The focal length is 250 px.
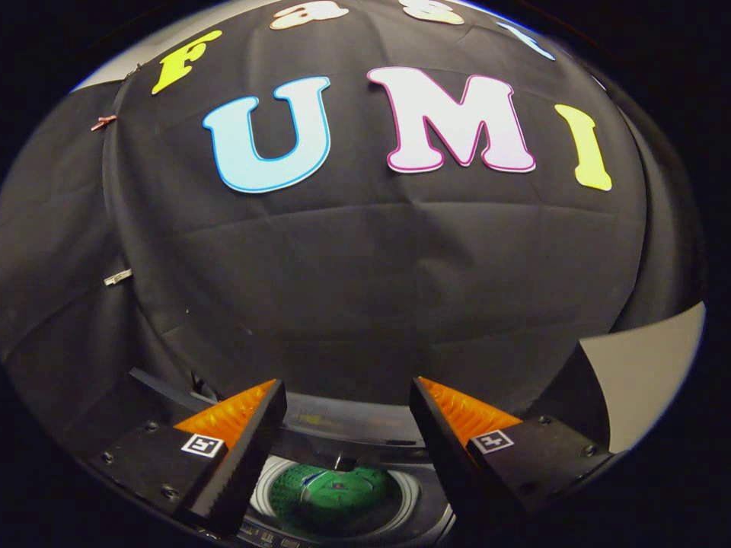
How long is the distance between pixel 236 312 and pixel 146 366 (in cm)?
50.9

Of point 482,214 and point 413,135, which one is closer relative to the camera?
point 413,135

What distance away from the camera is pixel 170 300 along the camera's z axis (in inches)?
24.18

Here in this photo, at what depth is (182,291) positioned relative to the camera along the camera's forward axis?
594 mm

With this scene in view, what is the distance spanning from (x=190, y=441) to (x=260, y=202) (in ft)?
1.74

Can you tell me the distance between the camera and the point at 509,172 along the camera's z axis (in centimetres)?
43.6

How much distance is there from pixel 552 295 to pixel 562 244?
0.16 meters

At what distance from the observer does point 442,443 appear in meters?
0.08

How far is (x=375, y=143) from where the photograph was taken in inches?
17.18

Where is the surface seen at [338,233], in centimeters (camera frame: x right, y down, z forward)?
(-5.6, -9.8, 51.5)

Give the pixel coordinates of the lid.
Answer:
(343,418)

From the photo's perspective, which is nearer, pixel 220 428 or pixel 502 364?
pixel 220 428

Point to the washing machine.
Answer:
[343,495]

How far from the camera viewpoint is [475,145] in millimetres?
421

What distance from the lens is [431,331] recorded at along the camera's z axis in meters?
0.59

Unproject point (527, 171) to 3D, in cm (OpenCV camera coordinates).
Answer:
(36.6, -26.6, 42.8)

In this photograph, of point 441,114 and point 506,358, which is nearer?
point 441,114

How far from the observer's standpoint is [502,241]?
497 millimetres

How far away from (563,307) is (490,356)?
0.887ft
